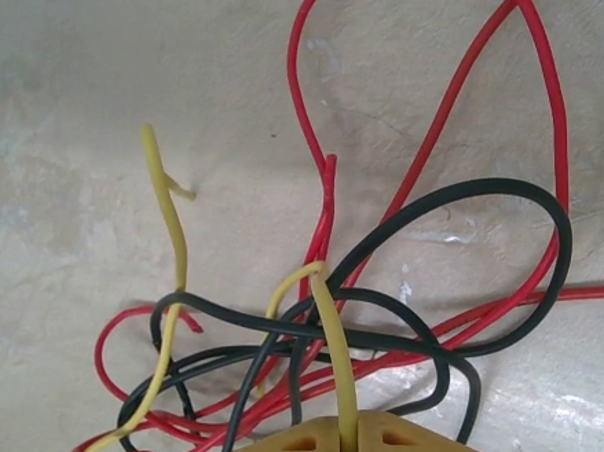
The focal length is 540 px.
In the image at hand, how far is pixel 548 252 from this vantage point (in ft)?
0.474

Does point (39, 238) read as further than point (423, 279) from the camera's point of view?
Yes

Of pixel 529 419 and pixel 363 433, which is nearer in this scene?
pixel 363 433

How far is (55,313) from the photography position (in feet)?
0.855

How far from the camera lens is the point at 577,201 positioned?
140 millimetres

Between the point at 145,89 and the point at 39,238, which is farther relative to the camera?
the point at 39,238

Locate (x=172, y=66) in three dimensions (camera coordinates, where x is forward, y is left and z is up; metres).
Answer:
(0.204, 0.047, 0.058)

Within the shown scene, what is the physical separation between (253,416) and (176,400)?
2.40 inches

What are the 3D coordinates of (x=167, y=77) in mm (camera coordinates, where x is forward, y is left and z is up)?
(206, 49, 54)

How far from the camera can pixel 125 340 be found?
0.786 feet

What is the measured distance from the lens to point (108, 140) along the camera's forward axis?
22.6cm

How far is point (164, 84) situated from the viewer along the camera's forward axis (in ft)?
0.678

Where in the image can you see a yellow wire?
(335, 330)

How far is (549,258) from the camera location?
14.4cm

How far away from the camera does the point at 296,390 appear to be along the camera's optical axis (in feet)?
0.536

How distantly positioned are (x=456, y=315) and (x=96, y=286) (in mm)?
158

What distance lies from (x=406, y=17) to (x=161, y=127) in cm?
10.1
